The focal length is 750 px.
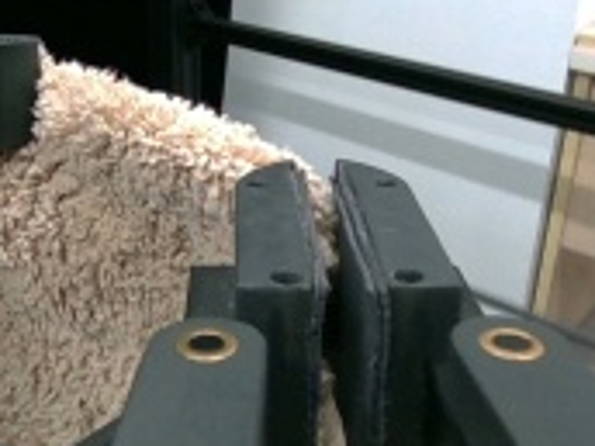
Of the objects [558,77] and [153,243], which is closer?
[153,243]

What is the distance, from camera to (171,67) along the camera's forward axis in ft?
4.855

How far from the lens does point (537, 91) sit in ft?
3.456

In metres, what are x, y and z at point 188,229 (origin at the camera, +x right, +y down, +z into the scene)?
(-0.023, 0.001, 0.155)

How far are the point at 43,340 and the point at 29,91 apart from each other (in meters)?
0.058

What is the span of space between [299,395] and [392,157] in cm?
155.6

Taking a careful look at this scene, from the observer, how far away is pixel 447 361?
0.073 metres

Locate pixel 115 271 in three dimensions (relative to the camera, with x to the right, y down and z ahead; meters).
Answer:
(-0.041, 0.011, 0.166)

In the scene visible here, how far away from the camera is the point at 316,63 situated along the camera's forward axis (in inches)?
50.40

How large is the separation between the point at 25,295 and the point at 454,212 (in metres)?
1.446

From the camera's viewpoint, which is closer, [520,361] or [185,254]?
[520,361]

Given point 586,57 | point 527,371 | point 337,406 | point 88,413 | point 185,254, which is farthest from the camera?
point 586,57

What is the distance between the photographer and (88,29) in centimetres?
154.2

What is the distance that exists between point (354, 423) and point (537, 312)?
1535mm

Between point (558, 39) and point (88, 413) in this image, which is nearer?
point (88, 413)

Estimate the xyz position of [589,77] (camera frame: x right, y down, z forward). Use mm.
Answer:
(489, -246, 1281)

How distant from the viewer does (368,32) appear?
151.4 cm

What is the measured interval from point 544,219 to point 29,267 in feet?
4.555

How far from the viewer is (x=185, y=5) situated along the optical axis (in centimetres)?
143.4

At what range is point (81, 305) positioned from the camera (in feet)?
0.558

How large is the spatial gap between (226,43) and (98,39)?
34.3 cm

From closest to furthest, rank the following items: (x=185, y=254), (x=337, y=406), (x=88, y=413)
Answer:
(x=337, y=406) < (x=185, y=254) < (x=88, y=413)

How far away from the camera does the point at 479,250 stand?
1.556 metres
